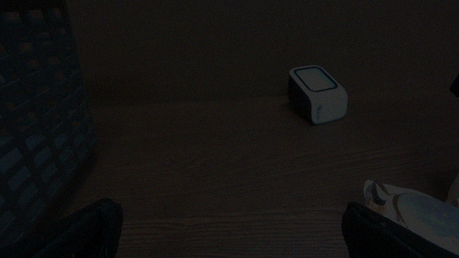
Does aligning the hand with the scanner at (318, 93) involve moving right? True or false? true
